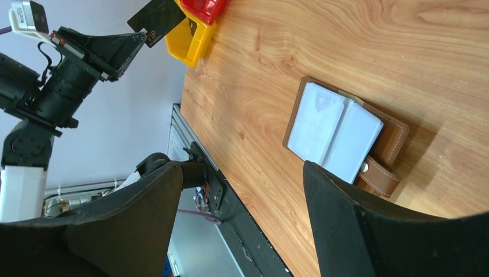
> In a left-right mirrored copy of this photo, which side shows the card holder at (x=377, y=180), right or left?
Left.
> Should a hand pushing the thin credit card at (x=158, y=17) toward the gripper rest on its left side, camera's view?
Yes.
